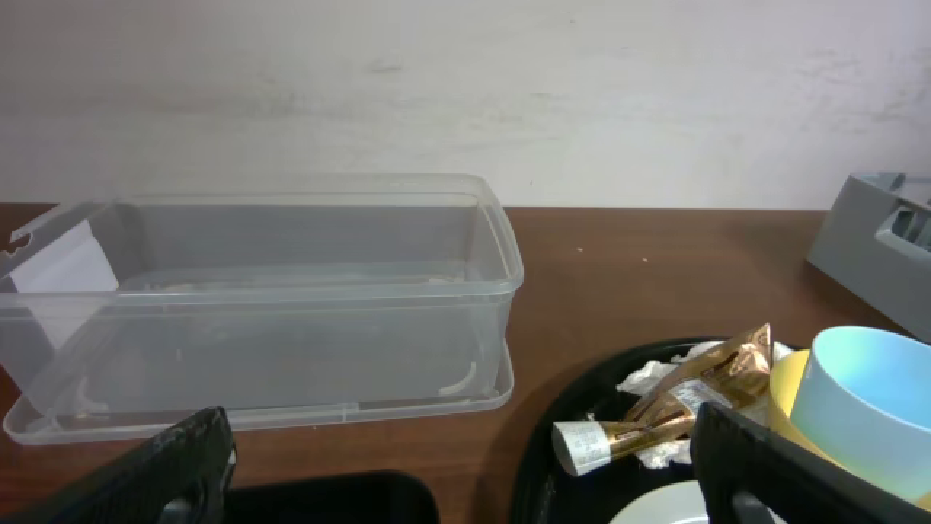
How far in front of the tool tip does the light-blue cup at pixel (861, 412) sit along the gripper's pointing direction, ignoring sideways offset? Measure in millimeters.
97 mm.
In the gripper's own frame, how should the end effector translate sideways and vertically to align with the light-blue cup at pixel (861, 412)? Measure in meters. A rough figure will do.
0.19 m right, 0.09 m down.
